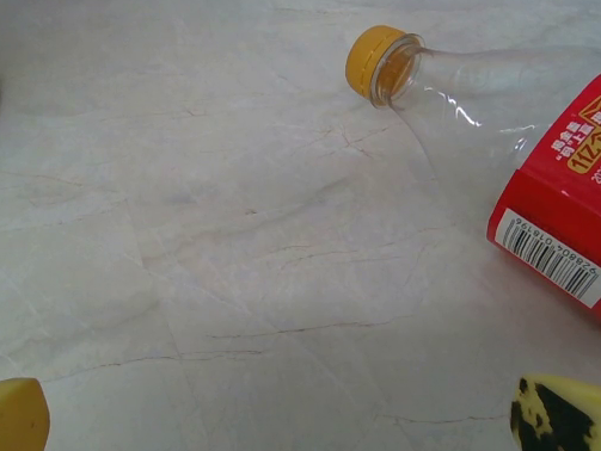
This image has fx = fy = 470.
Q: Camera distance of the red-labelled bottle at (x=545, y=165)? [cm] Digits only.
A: 13.4
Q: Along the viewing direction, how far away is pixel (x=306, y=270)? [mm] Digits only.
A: 184
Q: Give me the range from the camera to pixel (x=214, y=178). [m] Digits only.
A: 0.217
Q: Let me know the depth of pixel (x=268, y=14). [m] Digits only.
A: 0.301
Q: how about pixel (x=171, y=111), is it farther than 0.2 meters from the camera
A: yes
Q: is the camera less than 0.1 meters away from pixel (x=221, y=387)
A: no
